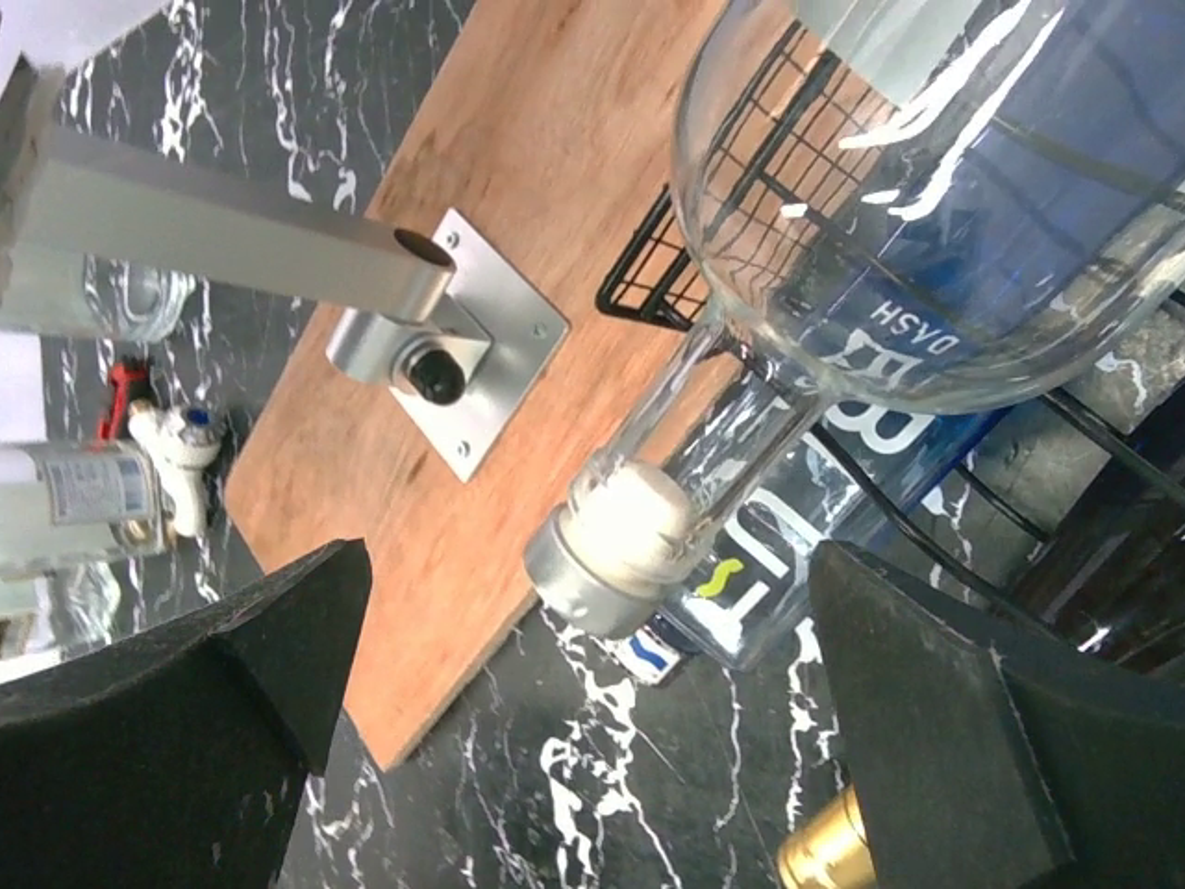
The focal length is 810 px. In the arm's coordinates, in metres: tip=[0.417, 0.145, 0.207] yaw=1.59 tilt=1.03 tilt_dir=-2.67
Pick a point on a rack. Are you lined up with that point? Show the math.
Rack: pixel (784, 176)
Going straight down, the gripper lands at: (662, 542)
Offset right in the picture ≈ 0.036 m
Offset up in the picture ≈ 0.064 m
Picture right, in the arm's axes = (cos(yaw), sin(yaw)) = (cos(1.59), sin(1.59)) = (-0.019, 1.000)
Picture up, in the arm's axes = (-sin(yaw), cos(yaw)) = (-1.000, -0.019)
Move = offset right × picture right + offset up × picture up = 0.036 × (-0.019, 1.000) + 0.064 × (-1.000, -0.019) = (-0.065, 0.035) m
New position = tip + move = (0.417, 0.145) + (-0.065, 0.035) = (0.352, 0.180) m
Distance to move = √((-0.065)² + 0.035²) = 0.074 m
Lined up (within 0.02 m)? 0.074 ≥ 0.02, so no
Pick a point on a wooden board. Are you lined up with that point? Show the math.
Wooden board: pixel (534, 149)
Going straight down, the gripper lands at: (662, 542)
Offset right in the picture ≈ -0.154 m
Offset up in the picture ≈ 0.165 m
Picture right, in the arm's axes = (cos(yaw), sin(yaw)) = (cos(1.59), sin(1.59)) = (-0.019, 1.000)
Picture up, in the arm's axes = (-sin(yaw), cos(yaw)) = (-1.000, -0.019)
Move = offset right × picture right + offset up × picture up = -0.154 × (-0.019, 1.000) + 0.165 × (-1.000, -0.019) = (-0.162, -0.157) m
New position = tip + move = (0.417, 0.145) + (-0.162, -0.157) = (0.255, -0.012) m
Distance to move = √((-0.162)² + (-0.157)²) = 0.226 m
Lined up (within 0.02 m)? 0.226 ≥ 0.02, so no
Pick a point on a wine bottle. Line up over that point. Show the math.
Wine bottle: pixel (1143, 588)
Going straight down, the gripper lands at: (662, 542)
Offset right in the picture ≈ 0.084 m
Offset up in the picture ≈ -0.017 m
Picture right, in the arm's axes = (cos(yaw), sin(yaw)) = (cos(1.59), sin(1.59)) = (-0.019, 1.000)
Picture up, in the arm's axes = (-sin(yaw), cos(yaw)) = (-1.000, -0.019)
Move = offset right × picture right + offset up × picture up = 0.084 × (-0.019, 1.000) + (-0.017) × (-1.000, -0.019) = (0.015, 0.084) m
New position = tip + move = (0.417, 0.145) + (0.015, 0.084) = (0.432, 0.229) m
Distance to move = √(0.015² + 0.084²) = 0.085 m
Lined up already (within 0.02 m)? 0.085 ≥ 0.02, so no
